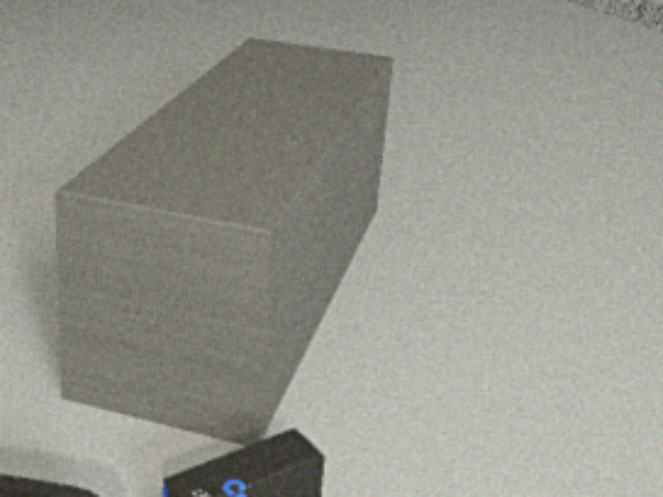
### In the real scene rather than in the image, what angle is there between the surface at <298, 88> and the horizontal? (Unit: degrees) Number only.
0

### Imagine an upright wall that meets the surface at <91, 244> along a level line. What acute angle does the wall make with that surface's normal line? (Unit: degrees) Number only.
90

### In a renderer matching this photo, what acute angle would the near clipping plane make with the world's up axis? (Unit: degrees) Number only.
28

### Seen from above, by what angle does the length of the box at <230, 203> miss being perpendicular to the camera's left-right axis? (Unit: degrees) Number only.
11

